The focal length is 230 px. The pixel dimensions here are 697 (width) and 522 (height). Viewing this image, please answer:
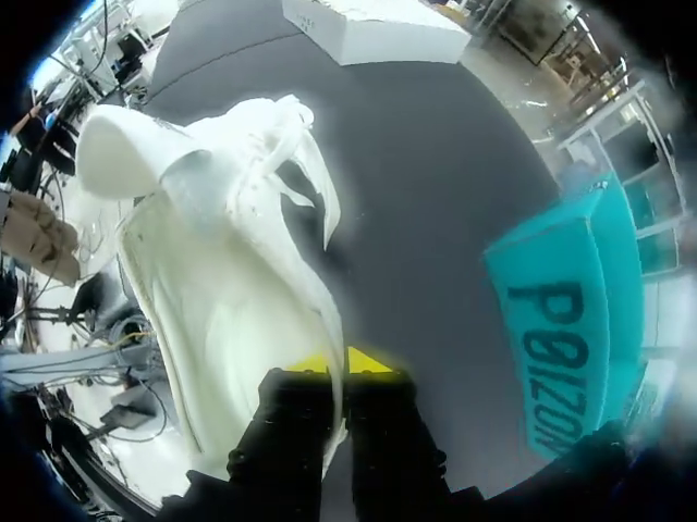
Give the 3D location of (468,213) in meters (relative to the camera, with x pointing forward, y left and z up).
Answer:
(0.256, -0.163, 0.064)

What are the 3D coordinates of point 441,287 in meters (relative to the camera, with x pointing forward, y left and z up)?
(0.239, -0.113, -0.027)

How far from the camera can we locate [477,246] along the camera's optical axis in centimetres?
25.0

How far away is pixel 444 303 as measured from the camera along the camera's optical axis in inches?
9.32

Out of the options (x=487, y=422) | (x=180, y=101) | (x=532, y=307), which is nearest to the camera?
(x=532, y=307)

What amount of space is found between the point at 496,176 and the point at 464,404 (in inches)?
12.68

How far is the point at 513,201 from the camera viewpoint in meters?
0.267

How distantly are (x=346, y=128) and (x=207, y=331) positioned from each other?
276 millimetres

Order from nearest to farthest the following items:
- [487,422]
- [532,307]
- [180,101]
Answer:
[532,307] → [487,422] → [180,101]

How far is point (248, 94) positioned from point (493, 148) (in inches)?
15.83

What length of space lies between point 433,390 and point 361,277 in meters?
0.159

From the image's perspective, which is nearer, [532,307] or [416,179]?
[532,307]

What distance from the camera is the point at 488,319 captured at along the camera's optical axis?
23.7 centimetres

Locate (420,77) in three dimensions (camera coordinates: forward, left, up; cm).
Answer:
(29.5, -14.5, 33.7)

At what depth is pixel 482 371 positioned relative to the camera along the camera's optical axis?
227 millimetres

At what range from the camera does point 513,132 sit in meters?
0.295

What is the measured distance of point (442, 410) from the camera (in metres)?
0.217

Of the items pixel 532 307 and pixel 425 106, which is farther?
pixel 425 106

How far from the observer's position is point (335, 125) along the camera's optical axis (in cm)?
26.2

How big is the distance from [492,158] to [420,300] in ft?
0.854

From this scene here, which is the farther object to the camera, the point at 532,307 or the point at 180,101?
the point at 180,101

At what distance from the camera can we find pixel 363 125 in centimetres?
26.5

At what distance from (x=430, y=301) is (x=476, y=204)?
146 millimetres
